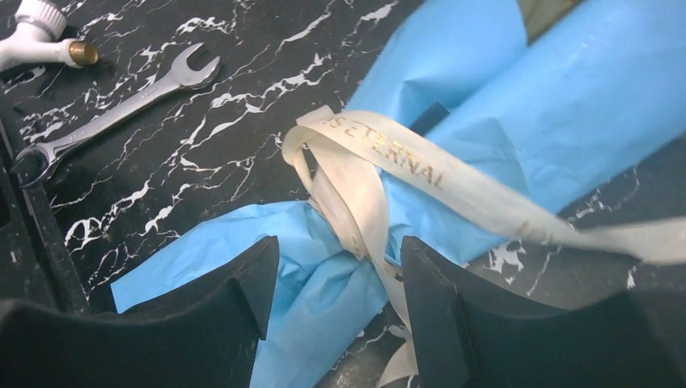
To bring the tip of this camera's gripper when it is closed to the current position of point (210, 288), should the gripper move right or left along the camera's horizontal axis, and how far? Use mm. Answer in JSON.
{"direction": "left", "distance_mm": 25}

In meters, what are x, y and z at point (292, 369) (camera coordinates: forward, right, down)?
(0.165, -0.024, 0.081)

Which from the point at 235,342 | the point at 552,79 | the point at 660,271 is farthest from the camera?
the point at 660,271

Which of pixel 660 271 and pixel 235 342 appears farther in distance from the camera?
pixel 660 271

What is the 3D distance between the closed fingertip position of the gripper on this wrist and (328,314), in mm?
47

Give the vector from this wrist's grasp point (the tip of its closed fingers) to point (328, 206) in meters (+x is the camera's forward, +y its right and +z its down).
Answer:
(0.032, 0.000, -0.013)

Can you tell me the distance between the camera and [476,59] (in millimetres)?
180

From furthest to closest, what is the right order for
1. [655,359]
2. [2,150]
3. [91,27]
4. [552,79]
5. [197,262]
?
[91,27]
[2,150]
[197,262]
[552,79]
[655,359]

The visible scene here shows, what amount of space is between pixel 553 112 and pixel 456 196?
5.9 centimetres

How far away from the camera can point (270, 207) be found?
21.7cm

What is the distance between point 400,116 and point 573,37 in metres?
0.09

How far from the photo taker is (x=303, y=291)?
179 millimetres

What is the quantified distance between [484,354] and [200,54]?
363mm

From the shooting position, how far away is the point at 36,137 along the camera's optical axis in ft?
1.15

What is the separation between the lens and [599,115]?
0.518ft

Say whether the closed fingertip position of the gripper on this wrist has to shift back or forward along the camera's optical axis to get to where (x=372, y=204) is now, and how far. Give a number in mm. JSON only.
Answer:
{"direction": "forward", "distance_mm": 30}

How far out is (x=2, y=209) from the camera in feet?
1.08

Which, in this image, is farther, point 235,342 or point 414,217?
point 414,217

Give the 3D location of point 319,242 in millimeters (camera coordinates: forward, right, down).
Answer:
(189, -13, 24)

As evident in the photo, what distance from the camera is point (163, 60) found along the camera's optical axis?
0.35 m

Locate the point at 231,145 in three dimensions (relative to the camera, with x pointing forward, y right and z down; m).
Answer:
(0.301, -0.096, -0.045)

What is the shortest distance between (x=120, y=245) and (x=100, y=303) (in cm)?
4.8

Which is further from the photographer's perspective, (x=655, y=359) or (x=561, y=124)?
(x=561, y=124)

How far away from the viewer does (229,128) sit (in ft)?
1.01

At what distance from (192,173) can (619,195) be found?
32.0cm

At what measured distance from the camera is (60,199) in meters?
0.32

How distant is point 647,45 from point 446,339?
15.6 cm
